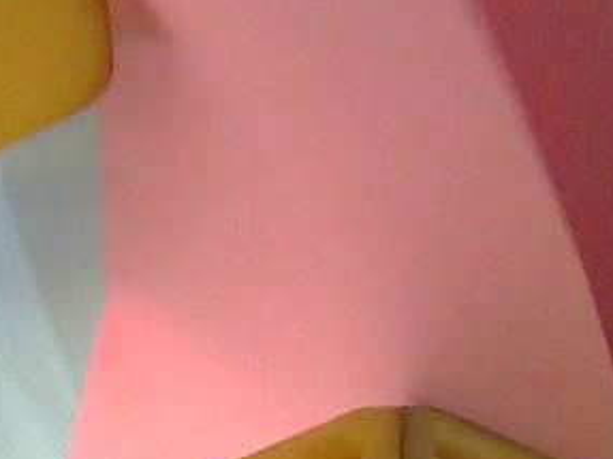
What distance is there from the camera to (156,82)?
12.5 cm

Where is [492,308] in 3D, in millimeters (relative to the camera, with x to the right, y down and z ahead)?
(19, 8, 85)

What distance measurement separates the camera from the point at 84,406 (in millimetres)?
172

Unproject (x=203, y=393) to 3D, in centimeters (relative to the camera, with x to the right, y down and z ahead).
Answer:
(-1.5, 2.5, 13.4)

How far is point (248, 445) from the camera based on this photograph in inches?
5.01

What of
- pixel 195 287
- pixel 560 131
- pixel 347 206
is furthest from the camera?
pixel 195 287

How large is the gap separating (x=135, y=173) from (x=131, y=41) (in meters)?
0.021

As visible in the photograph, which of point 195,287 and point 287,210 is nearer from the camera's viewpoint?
point 287,210

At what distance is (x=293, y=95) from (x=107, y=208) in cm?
5.6

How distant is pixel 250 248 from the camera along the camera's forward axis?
11.6cm

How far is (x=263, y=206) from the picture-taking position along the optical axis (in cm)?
11.1

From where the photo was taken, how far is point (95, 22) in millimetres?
94

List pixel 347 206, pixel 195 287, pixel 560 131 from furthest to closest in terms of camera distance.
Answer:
pixel 195 287
pixel 347 206
pixel 560 131

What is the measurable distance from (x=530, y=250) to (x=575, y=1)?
0.95 inches

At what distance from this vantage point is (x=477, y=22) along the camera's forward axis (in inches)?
3.06

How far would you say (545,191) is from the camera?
7.6 cm

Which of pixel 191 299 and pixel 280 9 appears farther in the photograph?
pixel 191 299

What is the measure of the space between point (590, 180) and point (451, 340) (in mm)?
26

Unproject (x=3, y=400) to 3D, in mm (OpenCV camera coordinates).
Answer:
(-70, 39, 209)

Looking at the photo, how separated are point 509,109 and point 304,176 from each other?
0.032 metres

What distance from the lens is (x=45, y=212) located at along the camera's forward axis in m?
0.166

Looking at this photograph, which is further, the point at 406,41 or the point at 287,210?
the point at 287,210
